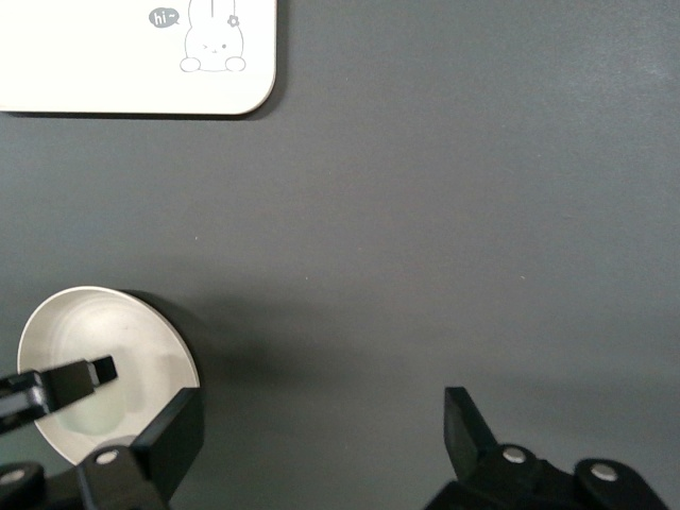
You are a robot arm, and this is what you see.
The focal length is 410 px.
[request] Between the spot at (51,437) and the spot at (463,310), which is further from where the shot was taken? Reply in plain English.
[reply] Comparing how far the spot at (463,310) and the spot at (51,437) are from the camera, the farther is the spot at (51,437).
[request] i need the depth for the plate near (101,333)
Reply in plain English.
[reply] The depth of the plate near (101,333) is 407 millimeters.
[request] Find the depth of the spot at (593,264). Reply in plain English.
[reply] The depth of the spot at (593,264) is 313 millimeters.
